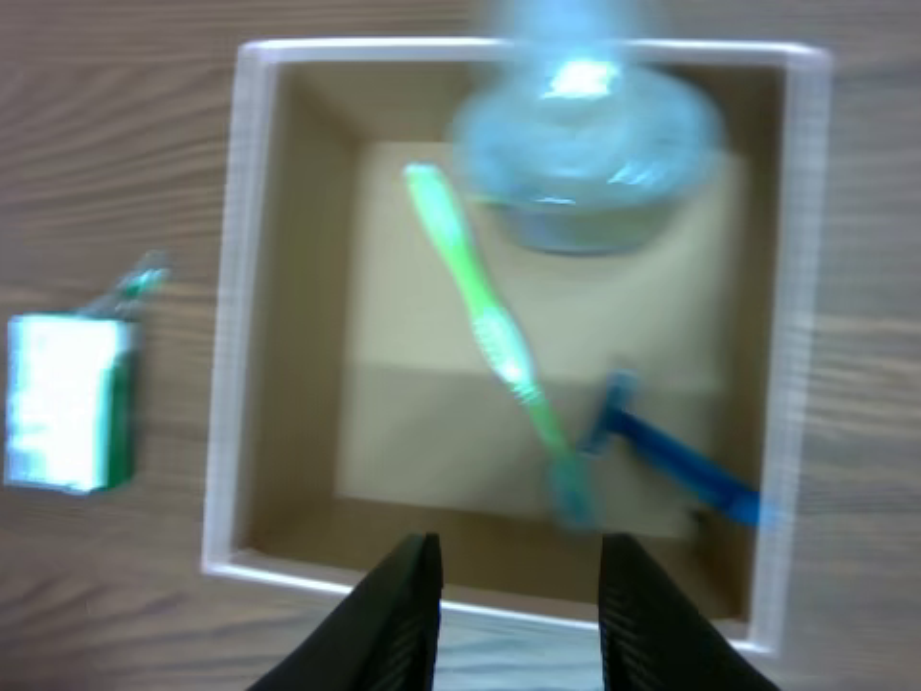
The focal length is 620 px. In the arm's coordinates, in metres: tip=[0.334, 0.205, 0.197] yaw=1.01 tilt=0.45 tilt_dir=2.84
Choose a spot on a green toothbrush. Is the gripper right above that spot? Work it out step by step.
Green toothbrush: pixel (495, 329)
Going straight down, the gripper lands at: (564, 419)
Offset right in the picture ≈ -0.033 m
Offset up in the picture ≈ 0.043 m
Picture right, in the arm's axes = (cos(yaw), sin(yaw)) = (cos(1.01), sin(1.01)) = (0.532, 0.847)
Picture up, in the arm's axes = (-sin(yaw), cos(yaw)) = (-0.847, 0.532)
Move = offset right × picture right + offset up × picture up = -0.033 × (0.532, 0.847) + 0.043 × (-0.847, 0.532) = (-0.054, -0.005) m
Target = tip + move = (0.334, 0.205) + (-0.054, -0.005) = (0.280, 0.200) m
Distance to move = √((-0.054)² + (-0.005)²) = 0.054 m
Lined up (within 0.02 m)? 0.054 ≥ 0.02, so no
